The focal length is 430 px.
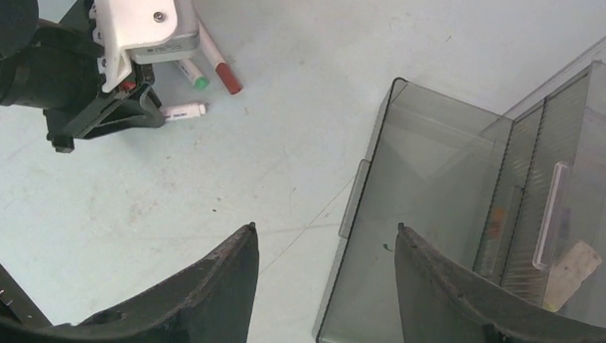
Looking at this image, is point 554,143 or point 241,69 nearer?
point 554,143

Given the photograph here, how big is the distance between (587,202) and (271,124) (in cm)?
27.4

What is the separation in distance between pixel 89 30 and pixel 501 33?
16.14 inches

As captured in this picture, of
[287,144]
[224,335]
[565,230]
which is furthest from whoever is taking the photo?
[287,144]

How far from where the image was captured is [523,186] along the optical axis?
30.8 cm

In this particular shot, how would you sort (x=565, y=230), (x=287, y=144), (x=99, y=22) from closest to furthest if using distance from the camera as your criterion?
(x=99, y=22) → (x=565, y=230) → (x=287, y=144)

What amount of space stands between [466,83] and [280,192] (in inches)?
9.09

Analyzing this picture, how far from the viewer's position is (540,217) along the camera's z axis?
266mm

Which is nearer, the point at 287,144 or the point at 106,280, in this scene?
the point at 106,280

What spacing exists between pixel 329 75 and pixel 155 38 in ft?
0.733

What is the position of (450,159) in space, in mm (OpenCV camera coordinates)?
(149, -12, 424)

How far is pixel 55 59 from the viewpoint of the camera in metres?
0.271

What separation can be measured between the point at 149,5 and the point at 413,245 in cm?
20.5

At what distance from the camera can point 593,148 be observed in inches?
12.14

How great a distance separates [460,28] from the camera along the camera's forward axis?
0.468 meters

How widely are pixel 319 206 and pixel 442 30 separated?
0.241 meters

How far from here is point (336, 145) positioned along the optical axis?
41.8 cm

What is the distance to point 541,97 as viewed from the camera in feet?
1.107

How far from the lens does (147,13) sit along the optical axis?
0.800 feet

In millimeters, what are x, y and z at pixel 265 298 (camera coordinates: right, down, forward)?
(-32, 111, 375)

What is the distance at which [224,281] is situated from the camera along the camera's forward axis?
0.325 feet

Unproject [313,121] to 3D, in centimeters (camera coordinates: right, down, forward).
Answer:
(1.1, -4.8, 42.3)

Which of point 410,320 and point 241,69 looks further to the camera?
point 241,69
